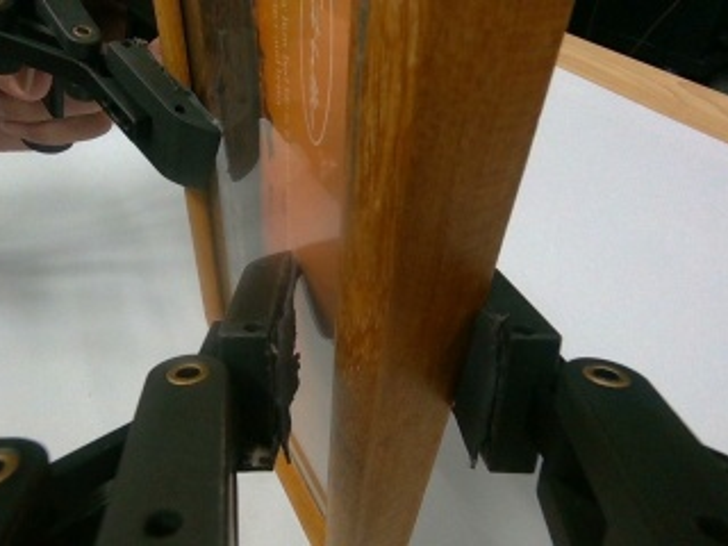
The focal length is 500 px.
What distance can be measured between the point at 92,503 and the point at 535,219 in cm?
29.4

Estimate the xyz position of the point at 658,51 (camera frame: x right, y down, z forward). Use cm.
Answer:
(81.6, -61.9, 145.1)

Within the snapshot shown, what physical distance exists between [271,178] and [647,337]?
0.727ft

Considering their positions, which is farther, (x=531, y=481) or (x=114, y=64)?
(x=531, y=481)

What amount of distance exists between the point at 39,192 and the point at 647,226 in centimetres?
42.7

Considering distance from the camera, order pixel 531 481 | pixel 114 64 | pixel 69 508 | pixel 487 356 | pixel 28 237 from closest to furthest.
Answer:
pixel 69 508 < pixel 487 356 < pixel 114 64 < pixel 531 481 < pixel 28 237

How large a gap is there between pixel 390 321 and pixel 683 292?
25.4 cm

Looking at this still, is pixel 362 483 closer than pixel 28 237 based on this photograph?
Yes

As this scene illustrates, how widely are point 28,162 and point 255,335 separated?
43.7 centimetres

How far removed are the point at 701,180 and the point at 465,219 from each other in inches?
13.01

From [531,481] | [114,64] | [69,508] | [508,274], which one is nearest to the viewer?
[69,508]

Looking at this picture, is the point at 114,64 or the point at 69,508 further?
the point at 114,64

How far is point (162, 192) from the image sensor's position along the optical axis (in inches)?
14.09

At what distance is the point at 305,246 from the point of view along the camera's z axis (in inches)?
3.65

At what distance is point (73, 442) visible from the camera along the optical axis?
0.227 meters

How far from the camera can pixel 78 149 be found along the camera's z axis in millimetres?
407

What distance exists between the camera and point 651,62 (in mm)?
1470

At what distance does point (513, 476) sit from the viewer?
21.1 centimetres

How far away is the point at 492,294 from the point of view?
86 millimetres

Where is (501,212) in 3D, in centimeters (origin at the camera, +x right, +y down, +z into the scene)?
(1.9, -0.8, 7.0)

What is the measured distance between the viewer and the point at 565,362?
75 millimetres

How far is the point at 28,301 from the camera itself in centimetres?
29.1

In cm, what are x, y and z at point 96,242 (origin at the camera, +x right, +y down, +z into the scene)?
(-18.4, -2.1, 32.4)
